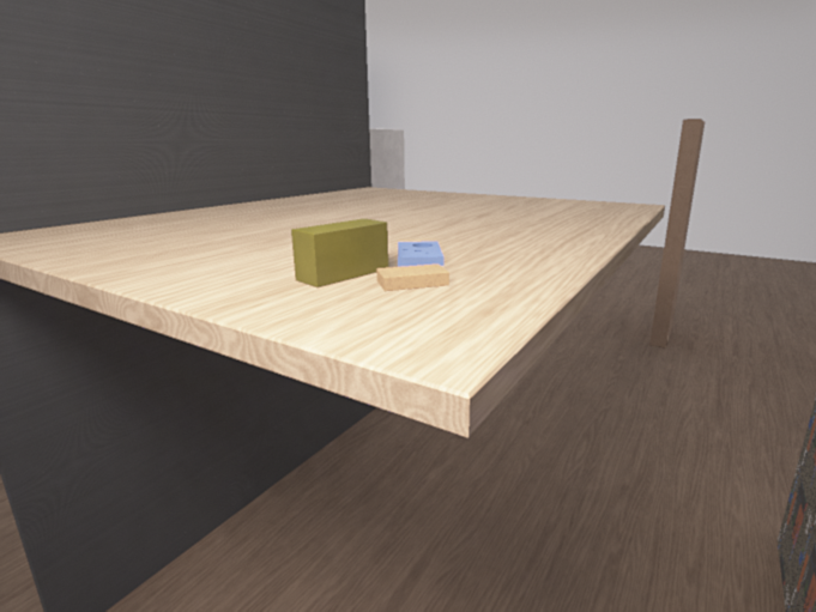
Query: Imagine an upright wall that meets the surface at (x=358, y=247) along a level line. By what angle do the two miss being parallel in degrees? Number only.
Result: 0
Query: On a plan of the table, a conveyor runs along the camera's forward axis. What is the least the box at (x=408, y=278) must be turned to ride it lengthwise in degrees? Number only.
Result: 75
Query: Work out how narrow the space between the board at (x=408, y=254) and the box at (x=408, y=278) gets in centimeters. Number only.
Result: 5
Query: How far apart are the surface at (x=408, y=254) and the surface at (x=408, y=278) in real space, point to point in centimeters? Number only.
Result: 10
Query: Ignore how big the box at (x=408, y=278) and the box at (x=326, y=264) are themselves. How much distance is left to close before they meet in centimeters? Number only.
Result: 3
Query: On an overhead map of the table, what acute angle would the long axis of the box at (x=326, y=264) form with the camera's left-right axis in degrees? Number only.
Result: 45
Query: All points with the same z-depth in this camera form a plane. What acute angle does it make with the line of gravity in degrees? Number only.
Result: 19
